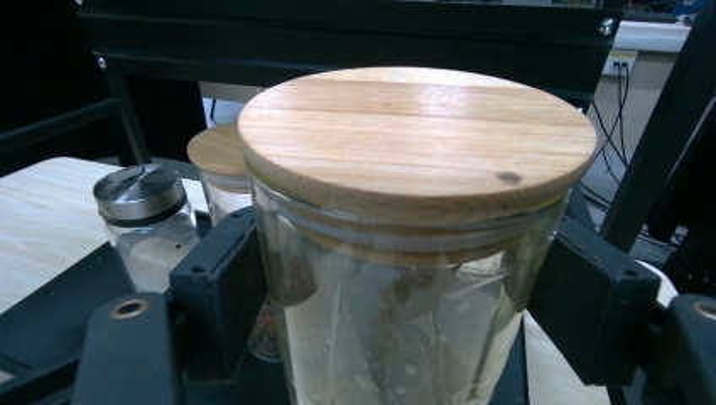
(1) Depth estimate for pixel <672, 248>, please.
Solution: around 46.8 inches
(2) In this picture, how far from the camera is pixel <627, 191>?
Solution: around 5.3 inches
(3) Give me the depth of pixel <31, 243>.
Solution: around 14.8 inches
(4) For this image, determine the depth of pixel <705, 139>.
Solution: around 37.4 inches
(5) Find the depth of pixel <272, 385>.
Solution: around 9.7 inches
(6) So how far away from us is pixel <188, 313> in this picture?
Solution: around 2.7 inches
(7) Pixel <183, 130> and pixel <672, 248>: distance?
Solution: around 69.0 inches
